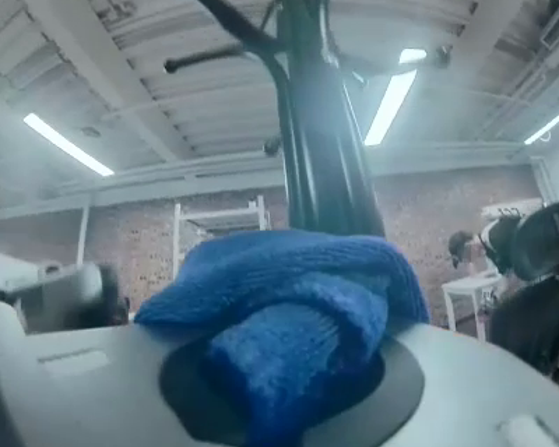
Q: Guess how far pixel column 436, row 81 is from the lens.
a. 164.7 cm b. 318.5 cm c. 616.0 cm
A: a. 164.7 cm
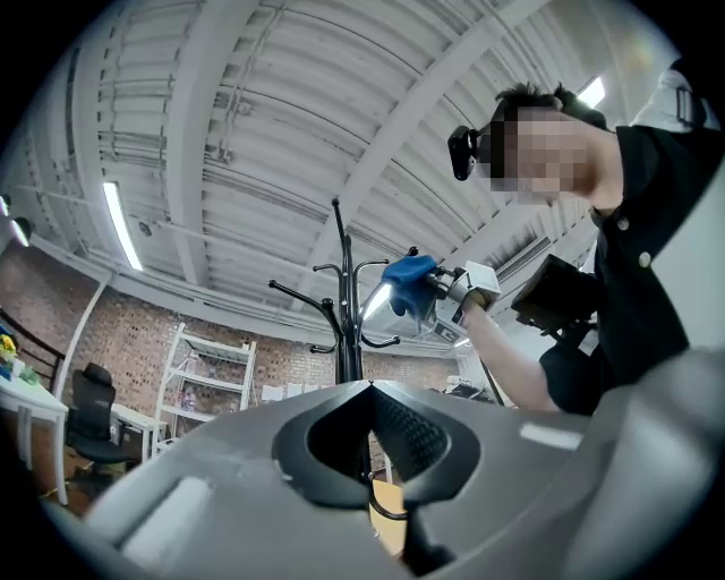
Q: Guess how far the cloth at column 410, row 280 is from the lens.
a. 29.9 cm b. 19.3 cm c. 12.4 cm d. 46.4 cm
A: a. 29.9 cm
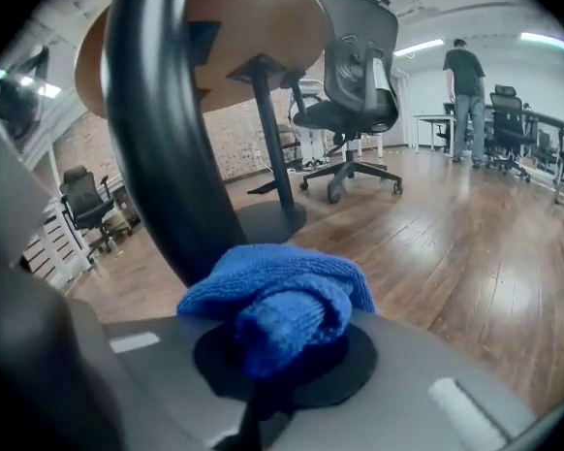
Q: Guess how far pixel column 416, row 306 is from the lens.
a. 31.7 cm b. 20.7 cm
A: b. 20.7 cm
